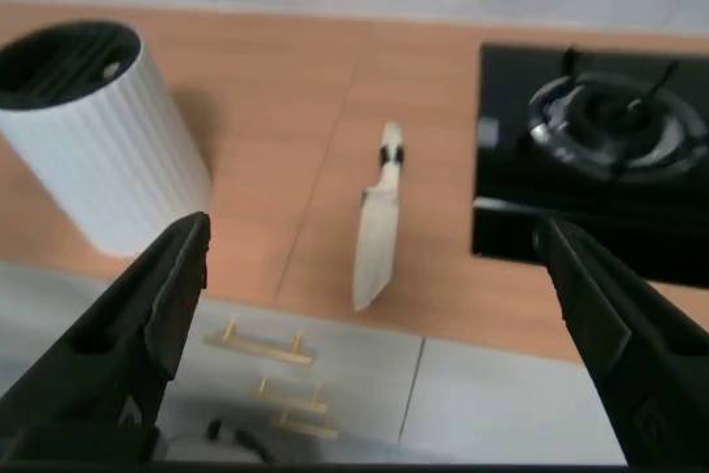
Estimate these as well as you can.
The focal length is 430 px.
direct distance the knife–the holder	28 centimetres
the knife real width	4 centimetres
distance camera to the holder	36 centimetres
